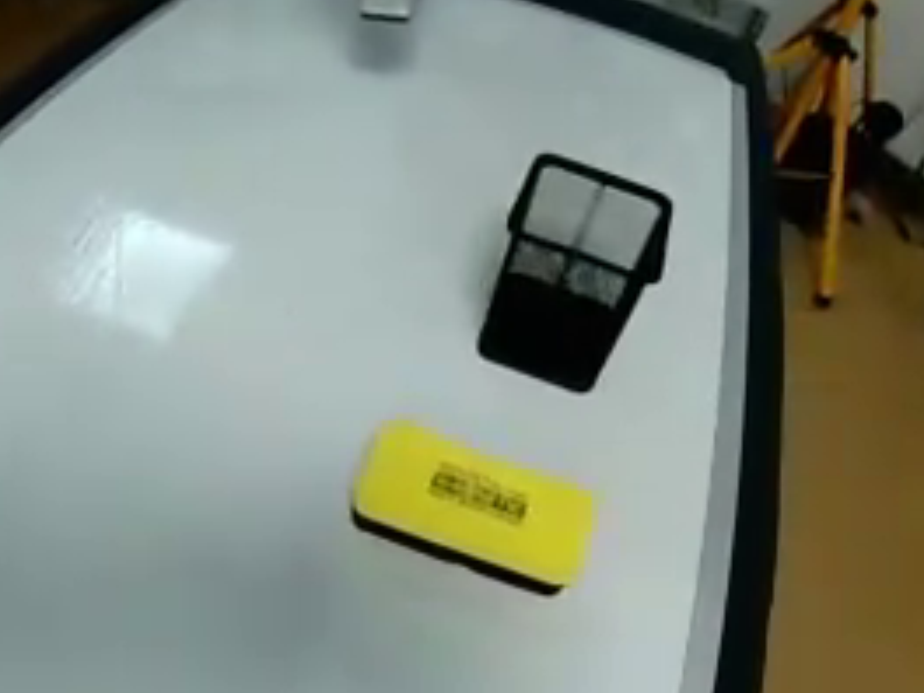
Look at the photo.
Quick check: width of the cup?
Maybe 0.069 m.

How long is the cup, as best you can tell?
0.121 m, roughly.

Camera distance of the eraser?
It's about 0.342 m away.

